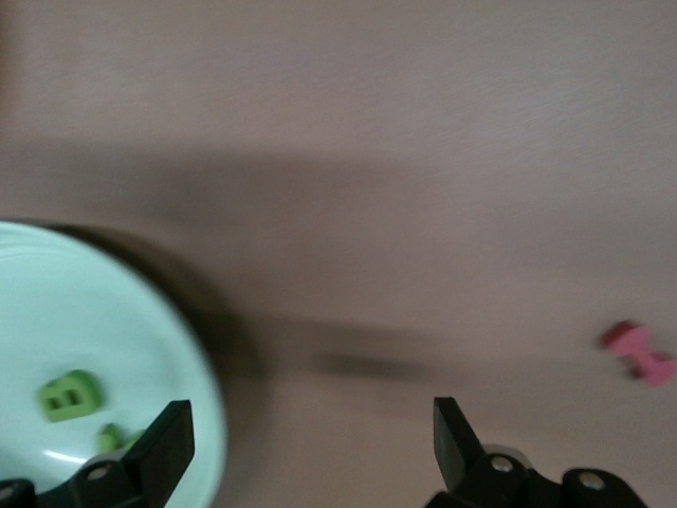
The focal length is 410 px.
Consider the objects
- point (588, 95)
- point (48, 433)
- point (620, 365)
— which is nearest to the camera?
point (588, 95)

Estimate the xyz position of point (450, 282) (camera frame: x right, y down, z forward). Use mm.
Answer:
(53, 13, 197)

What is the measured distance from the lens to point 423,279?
0.649 ft

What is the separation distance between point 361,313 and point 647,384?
0.482 feet

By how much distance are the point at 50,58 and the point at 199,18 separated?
0.07 metres

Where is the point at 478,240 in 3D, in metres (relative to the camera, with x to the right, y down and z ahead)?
(0.065, -0.007, 0.191)

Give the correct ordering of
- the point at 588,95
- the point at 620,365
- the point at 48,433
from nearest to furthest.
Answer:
the point at 588,95
the point at 620,365
the point at 48,433

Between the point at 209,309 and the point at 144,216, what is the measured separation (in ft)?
0.18

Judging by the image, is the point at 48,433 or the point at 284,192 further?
the point at 48,433

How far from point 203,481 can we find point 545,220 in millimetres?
213

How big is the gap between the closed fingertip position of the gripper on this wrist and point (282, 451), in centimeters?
8.4

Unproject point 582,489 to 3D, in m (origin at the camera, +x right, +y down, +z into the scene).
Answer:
(0.055, 0.053, 0.092)

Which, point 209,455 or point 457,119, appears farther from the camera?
point 209,455

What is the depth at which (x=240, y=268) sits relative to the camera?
0.668 feet

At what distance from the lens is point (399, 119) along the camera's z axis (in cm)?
18.1

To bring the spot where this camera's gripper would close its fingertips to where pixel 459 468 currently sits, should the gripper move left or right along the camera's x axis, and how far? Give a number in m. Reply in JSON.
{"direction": "right", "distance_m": 0.045}

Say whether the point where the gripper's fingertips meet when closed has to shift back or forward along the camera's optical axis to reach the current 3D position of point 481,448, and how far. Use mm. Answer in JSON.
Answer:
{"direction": "back", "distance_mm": 49}

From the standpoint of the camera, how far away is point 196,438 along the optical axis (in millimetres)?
216

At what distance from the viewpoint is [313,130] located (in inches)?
7.29

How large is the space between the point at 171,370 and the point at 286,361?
2.37 inches

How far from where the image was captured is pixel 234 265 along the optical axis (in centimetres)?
20.3

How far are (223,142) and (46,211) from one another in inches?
3.94

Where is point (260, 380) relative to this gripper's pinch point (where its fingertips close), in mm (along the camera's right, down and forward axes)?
(-32, 7, 54)

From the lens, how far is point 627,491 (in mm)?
92

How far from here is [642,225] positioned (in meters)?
0.18

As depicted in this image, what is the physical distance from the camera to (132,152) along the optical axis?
7.64 inches
